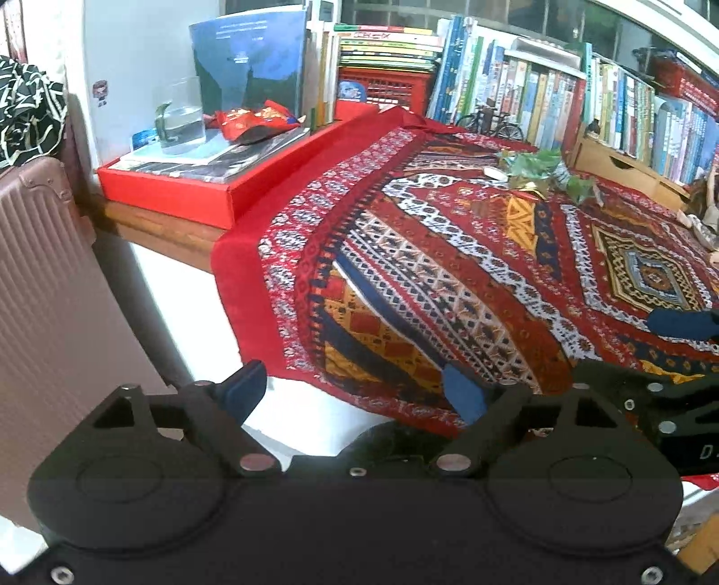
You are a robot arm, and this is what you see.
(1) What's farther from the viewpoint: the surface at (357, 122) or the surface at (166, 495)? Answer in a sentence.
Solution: Between the surface at (357, 122) and the surface at (166, 495), the one lying at greater depth is the surface at (357, 122).
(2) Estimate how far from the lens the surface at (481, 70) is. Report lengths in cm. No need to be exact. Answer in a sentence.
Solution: The z-distance from the camera to the surface at (481, 70) is 61 cm.
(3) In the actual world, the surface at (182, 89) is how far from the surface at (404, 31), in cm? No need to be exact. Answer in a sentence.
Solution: The 3D distance between the surface at (182, 89) and the surface at (404, 31) comes to 51 cm.
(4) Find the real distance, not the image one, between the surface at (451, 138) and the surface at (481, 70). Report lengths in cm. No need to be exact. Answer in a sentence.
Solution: The distance separating the surface at (451, 138) and the surface at (481, 70) is roughly 20 cm.
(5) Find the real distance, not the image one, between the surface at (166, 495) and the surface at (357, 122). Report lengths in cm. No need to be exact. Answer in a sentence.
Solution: Going straight from the surface at (166, 495) to the surface at (357, 122) covers 62 cm.
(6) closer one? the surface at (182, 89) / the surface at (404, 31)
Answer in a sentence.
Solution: For the surface at (182, 89) versus the surface at (404, 31), closer to the camera is the surface at (182, 89).
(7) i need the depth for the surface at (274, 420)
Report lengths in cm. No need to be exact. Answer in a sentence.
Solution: In camera coordinates, the surface at (274, 420) has a depth of 63 cm.
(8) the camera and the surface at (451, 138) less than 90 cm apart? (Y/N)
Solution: Y
